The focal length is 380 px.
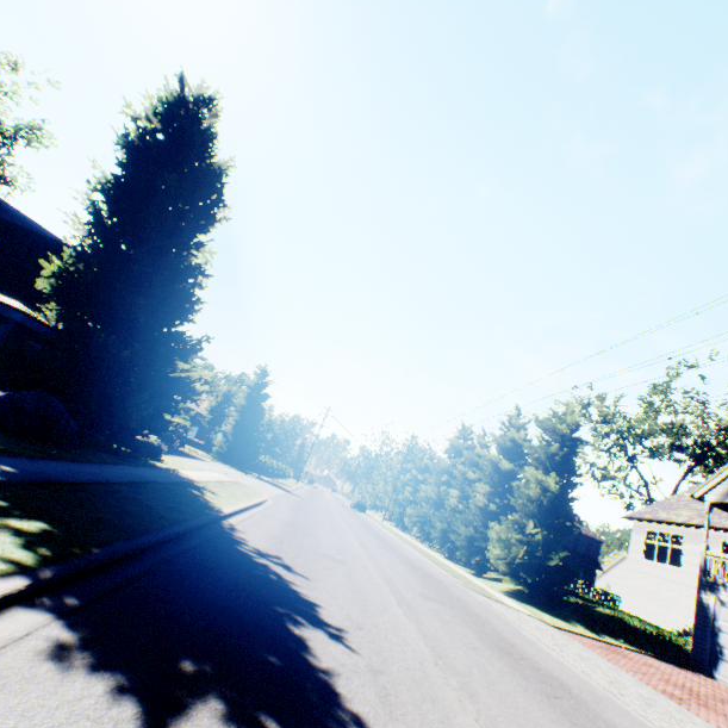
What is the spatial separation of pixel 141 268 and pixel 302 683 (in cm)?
1350

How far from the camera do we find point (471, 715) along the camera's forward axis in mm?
4130

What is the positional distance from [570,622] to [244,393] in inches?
1179

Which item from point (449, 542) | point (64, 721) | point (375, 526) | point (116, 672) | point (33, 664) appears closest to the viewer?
point (64, 721)

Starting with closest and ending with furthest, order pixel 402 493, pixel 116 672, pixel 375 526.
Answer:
pixel 116 672
pixel 375 526
pixel 402 493

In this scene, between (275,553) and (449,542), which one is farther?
(449,542)

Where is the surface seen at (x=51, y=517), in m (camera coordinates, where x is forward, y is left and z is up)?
(4.68, 3.79, -1.88)

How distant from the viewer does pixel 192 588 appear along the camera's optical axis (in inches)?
181

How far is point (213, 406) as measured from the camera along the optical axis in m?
42.8

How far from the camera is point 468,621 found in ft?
29.7

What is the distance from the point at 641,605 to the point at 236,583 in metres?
28.7

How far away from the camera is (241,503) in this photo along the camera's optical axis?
493 inches

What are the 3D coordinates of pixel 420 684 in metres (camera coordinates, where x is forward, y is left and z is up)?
(4.41, -0.66, -3.77)

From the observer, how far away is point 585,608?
60.4ft

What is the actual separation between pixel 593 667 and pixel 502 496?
16711 millimetres

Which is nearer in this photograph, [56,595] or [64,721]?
[64,721]

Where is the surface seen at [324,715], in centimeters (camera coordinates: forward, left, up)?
(310, 32, -290)

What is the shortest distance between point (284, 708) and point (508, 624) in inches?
404

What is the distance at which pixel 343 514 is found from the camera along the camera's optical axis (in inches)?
1239

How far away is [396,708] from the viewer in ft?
12.0

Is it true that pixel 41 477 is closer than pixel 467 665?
No

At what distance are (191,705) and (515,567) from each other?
2173cm

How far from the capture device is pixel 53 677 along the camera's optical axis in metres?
2.40
